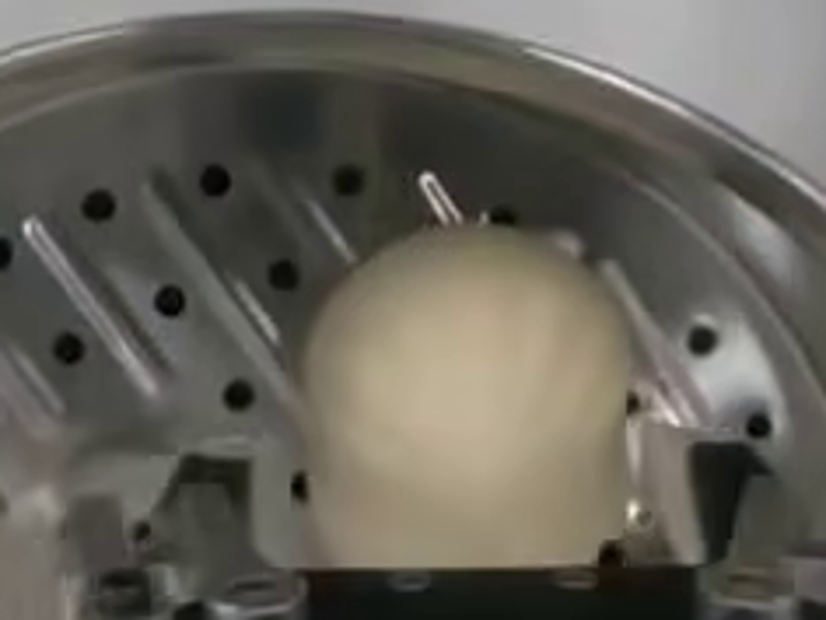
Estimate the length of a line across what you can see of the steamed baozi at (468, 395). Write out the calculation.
Real span ≈ 6.1 cm
Endpoints: (306, 395), (628, 395)
Apparent span = 628 - 306 = 322 px
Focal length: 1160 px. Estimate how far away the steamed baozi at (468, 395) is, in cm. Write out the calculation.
Depth = focal length * real span / apparent span = 1160 * 6.1 / 322 = 22.0 cm
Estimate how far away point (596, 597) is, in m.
0.133
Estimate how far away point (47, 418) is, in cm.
24.2
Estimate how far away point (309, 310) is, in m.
0.248
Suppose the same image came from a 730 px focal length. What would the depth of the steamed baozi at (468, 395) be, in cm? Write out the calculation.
Depth = focal length * real span / apparent span = 730 * 6.1 / 322 = 13.8 cm
